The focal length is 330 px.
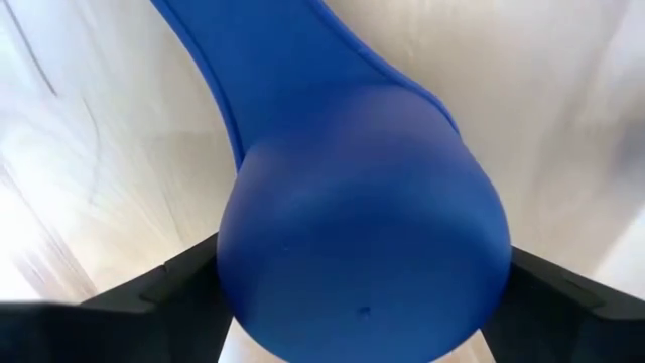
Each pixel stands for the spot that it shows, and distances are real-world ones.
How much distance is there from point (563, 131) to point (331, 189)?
10.1 centimetres

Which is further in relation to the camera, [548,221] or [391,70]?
[548,221]

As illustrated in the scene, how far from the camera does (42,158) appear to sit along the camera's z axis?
0.11 meters

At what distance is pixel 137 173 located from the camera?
116 millimetres

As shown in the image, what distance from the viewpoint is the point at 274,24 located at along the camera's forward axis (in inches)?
3.18

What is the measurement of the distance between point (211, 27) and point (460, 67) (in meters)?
0.07

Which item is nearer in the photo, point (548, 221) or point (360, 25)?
point (360, 25)

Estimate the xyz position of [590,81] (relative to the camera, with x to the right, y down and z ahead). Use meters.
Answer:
(0.087, -0.032, 0.104)

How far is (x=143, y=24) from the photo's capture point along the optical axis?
88 millimetres

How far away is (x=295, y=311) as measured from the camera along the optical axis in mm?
71

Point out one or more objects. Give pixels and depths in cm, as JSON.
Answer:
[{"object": "upturned purple-blue cup", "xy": [359, 218], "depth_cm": 6.2}, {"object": "worktop", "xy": [82, 151], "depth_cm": 11.0}]

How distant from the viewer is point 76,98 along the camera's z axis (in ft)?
0.33

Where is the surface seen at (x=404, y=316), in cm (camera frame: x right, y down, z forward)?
(1.8, 3.0, 7.1)

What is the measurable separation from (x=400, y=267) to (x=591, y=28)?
3.66 inches

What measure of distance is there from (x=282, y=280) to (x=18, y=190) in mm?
115

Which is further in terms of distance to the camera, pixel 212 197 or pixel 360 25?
pixel 212 197

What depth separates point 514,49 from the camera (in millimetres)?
97

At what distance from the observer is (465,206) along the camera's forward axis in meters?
0.06
